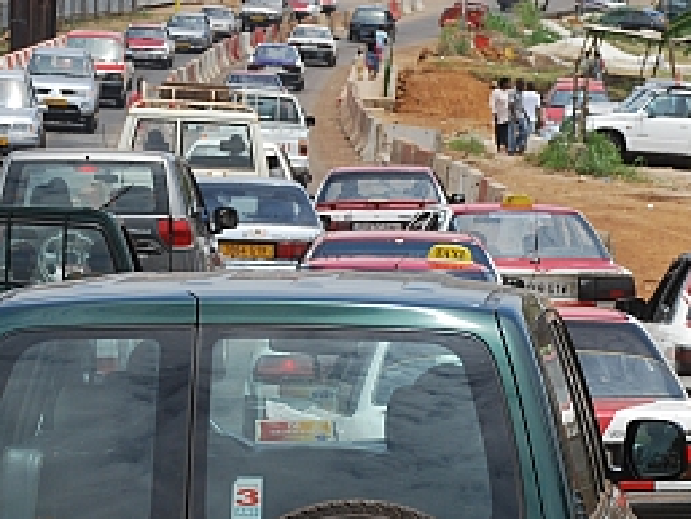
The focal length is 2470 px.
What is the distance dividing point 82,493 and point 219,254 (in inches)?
734

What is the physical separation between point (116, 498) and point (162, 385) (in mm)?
266

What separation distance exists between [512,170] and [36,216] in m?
33.3

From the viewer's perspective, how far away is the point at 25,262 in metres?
16.3

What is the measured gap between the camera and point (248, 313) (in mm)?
5466

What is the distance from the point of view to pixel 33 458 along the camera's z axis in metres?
5.38

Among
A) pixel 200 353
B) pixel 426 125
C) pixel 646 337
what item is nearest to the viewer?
pixel 200 353

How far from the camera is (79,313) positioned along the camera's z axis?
18.0 feet

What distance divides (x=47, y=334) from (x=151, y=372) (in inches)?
9.8

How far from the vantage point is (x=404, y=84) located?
2768 inches

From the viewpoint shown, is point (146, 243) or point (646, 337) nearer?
point (646, 337)

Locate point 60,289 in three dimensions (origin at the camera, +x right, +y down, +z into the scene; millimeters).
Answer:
(-669, 69, 5811)

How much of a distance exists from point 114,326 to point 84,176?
16.0 meters

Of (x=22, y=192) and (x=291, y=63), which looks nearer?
(x=22, y=192)

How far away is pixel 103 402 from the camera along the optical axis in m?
5.41

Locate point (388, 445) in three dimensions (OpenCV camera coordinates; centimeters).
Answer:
(9, 40, 539)

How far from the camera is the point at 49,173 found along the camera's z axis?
21.3 metres

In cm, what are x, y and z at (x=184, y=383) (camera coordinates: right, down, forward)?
(-35, 27, 539)

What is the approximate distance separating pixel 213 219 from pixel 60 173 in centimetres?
168

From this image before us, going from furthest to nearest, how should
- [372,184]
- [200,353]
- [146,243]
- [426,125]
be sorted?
1. [426,125]
2. [372,184]
3. [146,243]
4. [200,353]

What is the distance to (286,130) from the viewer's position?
4322 centimetres

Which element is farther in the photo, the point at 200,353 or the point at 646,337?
the point at 646,337

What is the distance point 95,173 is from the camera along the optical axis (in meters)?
21.3
